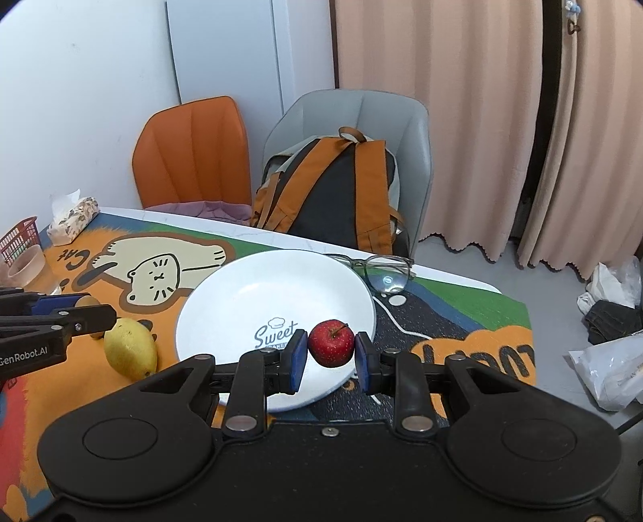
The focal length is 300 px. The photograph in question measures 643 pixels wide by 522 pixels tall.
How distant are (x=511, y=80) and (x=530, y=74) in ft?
0.320

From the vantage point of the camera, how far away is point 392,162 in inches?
24.65

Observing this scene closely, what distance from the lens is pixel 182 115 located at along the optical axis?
94.8 centimetres

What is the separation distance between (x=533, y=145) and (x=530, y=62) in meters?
0.420

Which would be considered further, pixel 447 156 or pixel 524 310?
pixel 447 156

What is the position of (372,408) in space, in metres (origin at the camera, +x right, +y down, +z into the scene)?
(0.040, 0.132, 0.252)

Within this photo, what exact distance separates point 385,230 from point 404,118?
28.3 centimetres

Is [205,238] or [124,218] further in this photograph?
[124,218]

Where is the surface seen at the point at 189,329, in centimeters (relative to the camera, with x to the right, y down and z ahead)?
(-15.0, 6.8, 29.3)

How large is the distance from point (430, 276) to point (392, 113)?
18.63 inches

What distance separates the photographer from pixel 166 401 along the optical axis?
0.059m

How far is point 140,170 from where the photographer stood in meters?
0.937

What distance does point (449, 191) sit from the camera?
1.406 metres

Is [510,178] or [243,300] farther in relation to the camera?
[510,178]

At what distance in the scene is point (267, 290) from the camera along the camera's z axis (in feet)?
1.171

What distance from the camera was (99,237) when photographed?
52.1 centimetres

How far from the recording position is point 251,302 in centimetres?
34.6
